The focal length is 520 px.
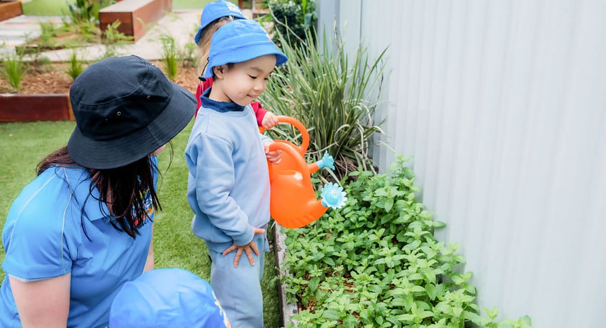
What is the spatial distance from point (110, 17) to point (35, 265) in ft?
25.8

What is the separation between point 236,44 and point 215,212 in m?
0.63

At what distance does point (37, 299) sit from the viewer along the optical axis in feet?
4.58

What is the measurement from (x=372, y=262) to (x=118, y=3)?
28.1 ft

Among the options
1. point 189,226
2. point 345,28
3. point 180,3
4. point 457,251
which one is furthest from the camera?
point 180,3

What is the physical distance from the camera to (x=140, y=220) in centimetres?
163

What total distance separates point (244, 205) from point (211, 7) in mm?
1361

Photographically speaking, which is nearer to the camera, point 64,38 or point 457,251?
point 457,251

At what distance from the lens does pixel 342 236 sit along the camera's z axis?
2.74 metres

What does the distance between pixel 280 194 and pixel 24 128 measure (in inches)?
157

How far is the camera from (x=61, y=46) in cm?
702

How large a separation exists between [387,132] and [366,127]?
317 mm

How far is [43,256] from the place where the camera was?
1.35 metres

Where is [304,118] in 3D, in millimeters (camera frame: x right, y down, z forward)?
(9, -308, 3537)

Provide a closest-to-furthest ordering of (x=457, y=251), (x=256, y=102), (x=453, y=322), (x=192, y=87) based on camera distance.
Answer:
(x=453, y=322)
(x=457, y=251)
(x=256, y=102)
(x=192, y=87)

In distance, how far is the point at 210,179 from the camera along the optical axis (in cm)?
192

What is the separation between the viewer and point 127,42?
24.8 feet

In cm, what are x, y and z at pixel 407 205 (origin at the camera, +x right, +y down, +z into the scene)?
(52, 21, 259)

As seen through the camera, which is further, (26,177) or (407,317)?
(26,177)

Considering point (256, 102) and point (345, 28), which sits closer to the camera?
point (256, 102)

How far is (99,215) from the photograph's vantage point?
148cm

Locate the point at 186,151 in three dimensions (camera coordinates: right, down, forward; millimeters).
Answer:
(-460, -51, 2037)

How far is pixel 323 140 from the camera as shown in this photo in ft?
11.3
